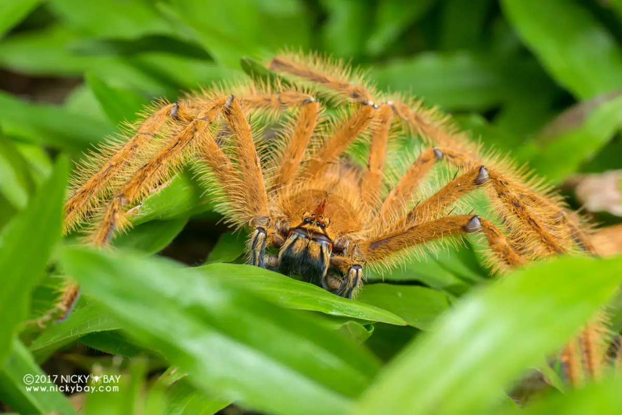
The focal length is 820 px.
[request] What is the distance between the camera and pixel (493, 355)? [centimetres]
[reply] Around 12.7 cm
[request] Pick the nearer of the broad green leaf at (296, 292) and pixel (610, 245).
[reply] The broad green leaf at (296, 292)
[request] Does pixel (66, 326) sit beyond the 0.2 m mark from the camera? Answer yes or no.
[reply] No
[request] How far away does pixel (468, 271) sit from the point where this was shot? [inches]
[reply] Around 7.9 in
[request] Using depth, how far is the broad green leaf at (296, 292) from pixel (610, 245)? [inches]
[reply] Around 3.5 in
